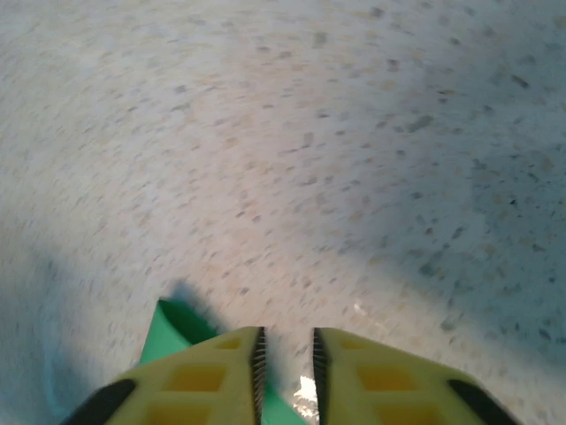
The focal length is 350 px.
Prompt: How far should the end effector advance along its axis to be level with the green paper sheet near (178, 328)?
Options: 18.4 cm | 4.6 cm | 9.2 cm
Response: 4.6 cm

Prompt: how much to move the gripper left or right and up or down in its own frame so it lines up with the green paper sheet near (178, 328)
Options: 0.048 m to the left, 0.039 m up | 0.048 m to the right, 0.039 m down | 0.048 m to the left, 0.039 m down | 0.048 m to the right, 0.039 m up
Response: 0.048 m to the left, 0.039 m down

